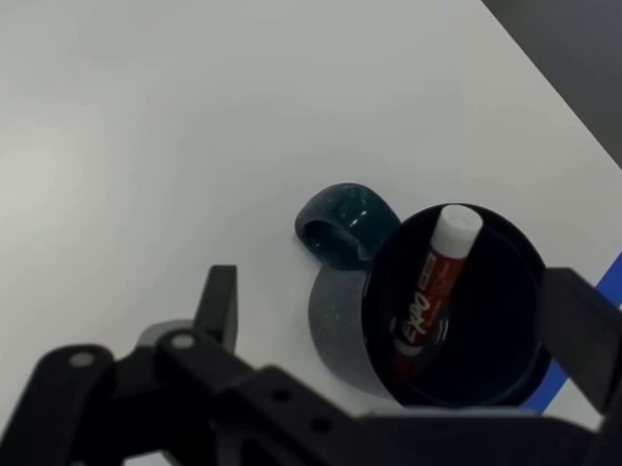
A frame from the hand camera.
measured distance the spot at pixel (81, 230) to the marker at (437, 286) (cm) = 18.9
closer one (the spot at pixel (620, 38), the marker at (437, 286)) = marker at (437, 286)
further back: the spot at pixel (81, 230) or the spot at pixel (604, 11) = spot at pixel (604, 11)
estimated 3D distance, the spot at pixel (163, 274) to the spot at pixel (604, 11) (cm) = 110.9
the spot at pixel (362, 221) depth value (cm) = 27.1
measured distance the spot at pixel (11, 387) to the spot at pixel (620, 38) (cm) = 120.2
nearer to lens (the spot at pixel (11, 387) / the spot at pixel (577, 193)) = spot at pixel (11, 387)
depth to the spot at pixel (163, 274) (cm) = 31.2
